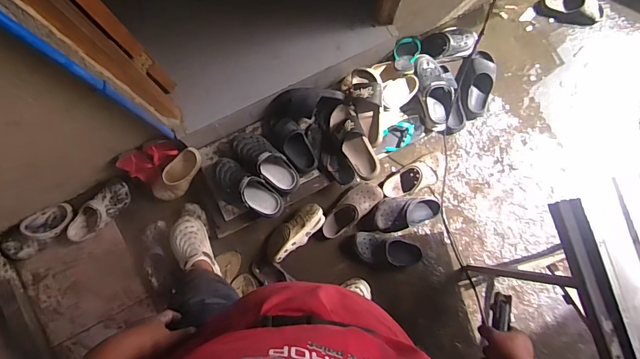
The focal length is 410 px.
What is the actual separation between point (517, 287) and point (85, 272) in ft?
5.47

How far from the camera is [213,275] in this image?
932 millimetres

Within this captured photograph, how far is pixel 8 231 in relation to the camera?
1.43 m

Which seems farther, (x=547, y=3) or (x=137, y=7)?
(x=547, y=3)

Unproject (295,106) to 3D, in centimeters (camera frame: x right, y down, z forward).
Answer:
(-8.9, -26.2, 146.5)

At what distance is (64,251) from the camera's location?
1519mm

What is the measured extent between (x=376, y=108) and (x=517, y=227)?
754mm

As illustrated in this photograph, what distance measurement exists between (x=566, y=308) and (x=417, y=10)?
1238 millimetres

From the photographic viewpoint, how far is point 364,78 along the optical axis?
1.48 metres

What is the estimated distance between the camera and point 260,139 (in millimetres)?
1472

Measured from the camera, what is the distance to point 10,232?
4.708ft

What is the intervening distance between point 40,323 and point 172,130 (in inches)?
33.05

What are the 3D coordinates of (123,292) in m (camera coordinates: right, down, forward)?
(-0.743, 0.429, 1.537)

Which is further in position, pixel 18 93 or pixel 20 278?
pixel 20 278

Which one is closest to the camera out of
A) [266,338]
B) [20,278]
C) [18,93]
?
[266,338]

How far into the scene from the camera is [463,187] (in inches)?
63.64

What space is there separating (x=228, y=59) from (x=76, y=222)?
84.5cm

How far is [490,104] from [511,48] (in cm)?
30.6

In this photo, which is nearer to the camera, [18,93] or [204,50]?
[18,93]

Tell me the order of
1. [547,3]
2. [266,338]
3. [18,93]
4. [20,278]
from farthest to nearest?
[547,3]
[20,278]
[18,93]
[266,338]

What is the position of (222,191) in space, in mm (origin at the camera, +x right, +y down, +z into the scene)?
(-352, 42, 1475)

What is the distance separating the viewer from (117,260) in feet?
5.13

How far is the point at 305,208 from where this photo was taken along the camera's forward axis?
152.4 centimetres
